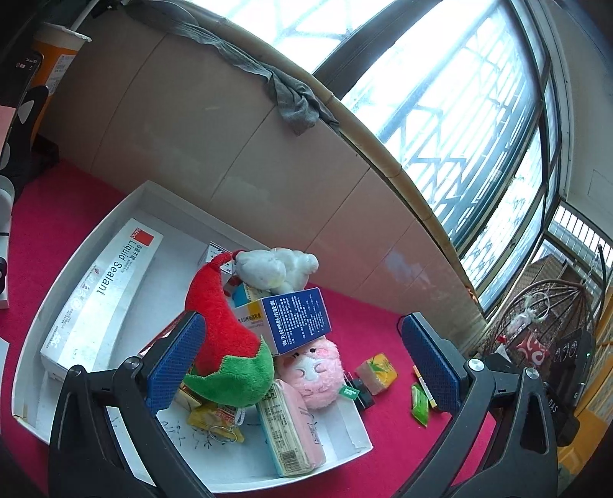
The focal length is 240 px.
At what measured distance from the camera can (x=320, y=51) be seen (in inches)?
16.46

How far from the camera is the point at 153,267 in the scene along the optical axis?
21.1cm

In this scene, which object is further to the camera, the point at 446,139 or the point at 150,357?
the point at 446,139

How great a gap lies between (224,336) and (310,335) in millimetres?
102

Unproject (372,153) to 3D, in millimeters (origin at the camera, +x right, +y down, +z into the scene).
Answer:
(131, -186, 410)

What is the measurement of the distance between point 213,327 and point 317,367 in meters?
0.108

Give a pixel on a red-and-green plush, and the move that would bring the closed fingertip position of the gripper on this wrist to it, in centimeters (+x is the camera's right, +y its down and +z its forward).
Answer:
(226, 345), offset (-4.5, 2.0, -0.5)

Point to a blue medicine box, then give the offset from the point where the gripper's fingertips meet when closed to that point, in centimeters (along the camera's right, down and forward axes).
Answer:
(295, 320), offset (-0.7, 2.7, 7.5)

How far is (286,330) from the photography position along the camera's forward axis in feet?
0.634

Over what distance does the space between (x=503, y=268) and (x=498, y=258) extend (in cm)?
36.6

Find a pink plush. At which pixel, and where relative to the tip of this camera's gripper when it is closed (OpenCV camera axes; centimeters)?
(314,370), offset (1.0, 7.2, 6.3)

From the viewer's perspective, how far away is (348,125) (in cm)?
36.0

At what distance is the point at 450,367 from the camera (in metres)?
0.064

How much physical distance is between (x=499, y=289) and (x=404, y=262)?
2.133m

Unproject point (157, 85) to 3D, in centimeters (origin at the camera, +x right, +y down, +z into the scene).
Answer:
(-18.8, -21.3, 20.3)

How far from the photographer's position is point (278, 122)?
296 millimetres

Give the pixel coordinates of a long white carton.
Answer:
(102, 295)

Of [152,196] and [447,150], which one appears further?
[447,150]

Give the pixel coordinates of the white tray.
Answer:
(23, 383)

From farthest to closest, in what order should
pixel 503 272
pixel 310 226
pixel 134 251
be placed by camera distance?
pixel 503 272
pixel 310 226
pixel 134 251

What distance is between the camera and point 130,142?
229 millimetres

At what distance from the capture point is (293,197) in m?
0.371
